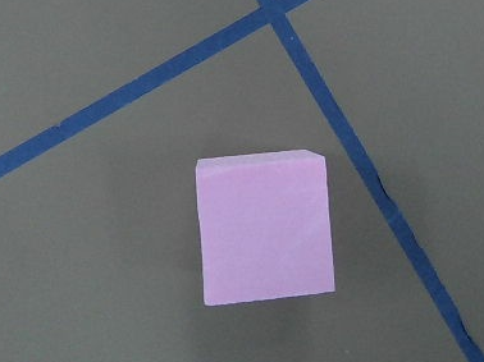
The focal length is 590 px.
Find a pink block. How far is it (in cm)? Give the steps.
Location: (263, 202)
Opposite edges: (201, 232), (329, 222)
Size in pixels = √((329 − 201)² + (232 − 222)²) = 128 px
Physical size ≈ 5.4 cm
Depth = focal length × physical size ÷ size in pixels = 590 × 5.4 ÷ 128 = 24.9 cm
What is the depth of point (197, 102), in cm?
33.0
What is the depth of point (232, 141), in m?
0.33
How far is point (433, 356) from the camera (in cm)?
34.0
